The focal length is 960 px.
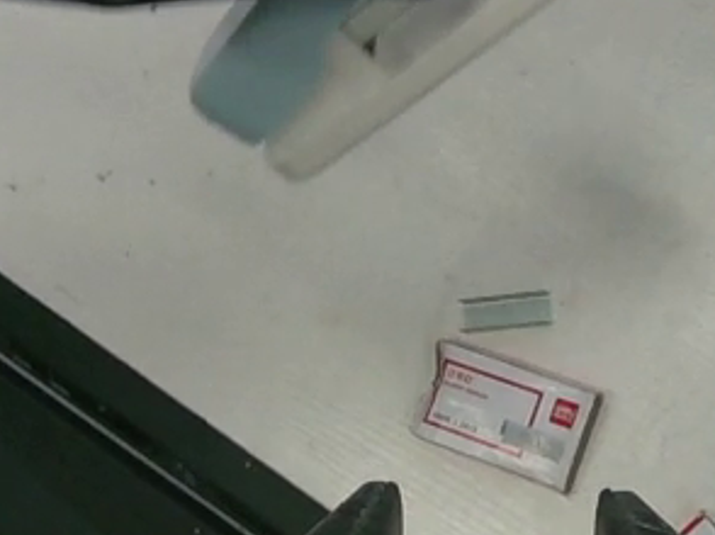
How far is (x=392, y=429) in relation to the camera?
38.7 centimetres

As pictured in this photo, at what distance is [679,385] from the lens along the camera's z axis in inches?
13.53

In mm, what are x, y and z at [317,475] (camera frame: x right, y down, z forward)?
(-16, 86, 396)

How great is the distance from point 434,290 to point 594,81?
0.105m

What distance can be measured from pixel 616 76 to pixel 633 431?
0.140 m

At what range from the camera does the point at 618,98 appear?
376 millimetres

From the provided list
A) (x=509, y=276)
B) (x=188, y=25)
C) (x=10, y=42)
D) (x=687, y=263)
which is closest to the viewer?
(x=687, y=263)

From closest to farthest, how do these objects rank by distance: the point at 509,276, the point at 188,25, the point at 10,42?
1. the point at 509,276
2. the point at 188,25
3. the point at 10,42

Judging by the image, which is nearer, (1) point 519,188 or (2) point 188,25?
(1) point 519,188

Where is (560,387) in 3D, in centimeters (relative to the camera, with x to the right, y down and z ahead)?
(7.7, 4.5, 35.3)

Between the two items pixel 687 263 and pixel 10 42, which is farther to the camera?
pixel 10 42

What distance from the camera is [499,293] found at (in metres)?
0.379

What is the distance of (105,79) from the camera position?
47.8cm

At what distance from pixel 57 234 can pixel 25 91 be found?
74 millimetres

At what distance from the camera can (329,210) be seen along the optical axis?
0.417m

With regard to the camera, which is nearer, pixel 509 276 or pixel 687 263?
pixel 687 263

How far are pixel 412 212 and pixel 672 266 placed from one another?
10.9 cm

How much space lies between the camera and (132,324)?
0.446m

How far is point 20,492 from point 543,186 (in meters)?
0.273

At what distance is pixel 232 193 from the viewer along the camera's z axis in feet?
1.438

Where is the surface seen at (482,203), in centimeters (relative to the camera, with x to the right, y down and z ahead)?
(5.1, -2.6, 39.0)

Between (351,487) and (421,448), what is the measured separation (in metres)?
0.034

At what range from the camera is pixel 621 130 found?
37.3cm
